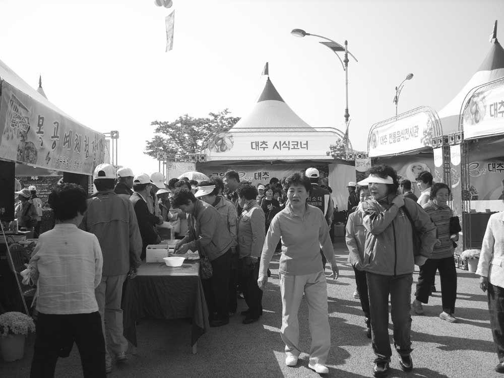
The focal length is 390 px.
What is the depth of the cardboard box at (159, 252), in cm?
422.7
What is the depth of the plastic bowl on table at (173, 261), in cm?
396.9
